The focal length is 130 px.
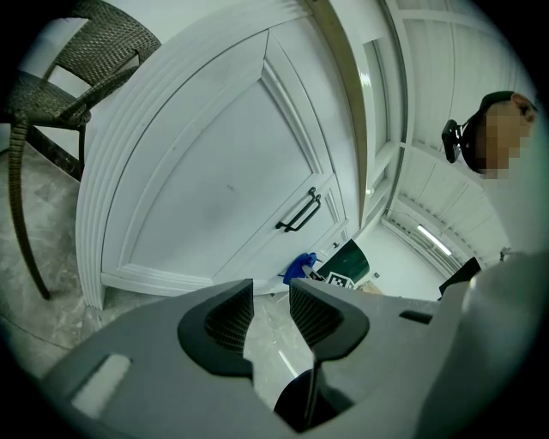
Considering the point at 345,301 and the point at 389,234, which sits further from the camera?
the point at 389,234

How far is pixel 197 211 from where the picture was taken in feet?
0.58

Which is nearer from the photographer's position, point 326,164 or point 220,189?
point 220,189

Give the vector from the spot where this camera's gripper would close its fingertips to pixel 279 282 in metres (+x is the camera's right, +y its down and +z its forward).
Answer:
(0.017, 0.254, 0.449)

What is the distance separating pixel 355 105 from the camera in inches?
7.13

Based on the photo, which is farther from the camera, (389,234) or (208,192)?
(389,234)

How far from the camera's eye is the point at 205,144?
5.22 inches

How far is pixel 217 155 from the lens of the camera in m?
0.15

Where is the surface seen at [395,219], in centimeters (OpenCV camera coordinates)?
(404.5, 12.9, 339.8)

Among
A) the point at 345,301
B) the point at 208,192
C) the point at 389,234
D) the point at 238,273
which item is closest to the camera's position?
the point at 345,301

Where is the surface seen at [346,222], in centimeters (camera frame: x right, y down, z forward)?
(31.4, 2.8, 52.0)

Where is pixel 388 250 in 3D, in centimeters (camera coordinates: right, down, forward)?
(372.9, 113.6, 334.8)

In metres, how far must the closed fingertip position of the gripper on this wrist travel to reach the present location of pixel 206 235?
0.16

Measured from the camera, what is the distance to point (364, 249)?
11.912ft

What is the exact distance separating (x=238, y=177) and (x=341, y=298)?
0.18 meters

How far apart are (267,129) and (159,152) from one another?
138 mm

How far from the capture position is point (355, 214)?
1.819 ft

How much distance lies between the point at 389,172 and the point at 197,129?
344.8 centimetres

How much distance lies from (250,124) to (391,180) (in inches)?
140.92

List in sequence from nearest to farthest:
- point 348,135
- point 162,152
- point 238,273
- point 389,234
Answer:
point 162,152, point 348,135, point 238,273, point 389,234

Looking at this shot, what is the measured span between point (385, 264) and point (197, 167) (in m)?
5.13

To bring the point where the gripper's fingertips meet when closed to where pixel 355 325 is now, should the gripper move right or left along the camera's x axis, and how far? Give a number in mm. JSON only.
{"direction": "right", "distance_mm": 30}

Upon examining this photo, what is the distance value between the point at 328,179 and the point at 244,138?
8.59 inches

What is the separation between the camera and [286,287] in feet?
2.24

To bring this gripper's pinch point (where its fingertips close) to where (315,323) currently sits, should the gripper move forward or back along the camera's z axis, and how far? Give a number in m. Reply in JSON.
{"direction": "back", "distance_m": 0.036}

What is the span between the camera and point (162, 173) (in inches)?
4.78

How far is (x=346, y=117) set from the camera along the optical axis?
0.672 ft
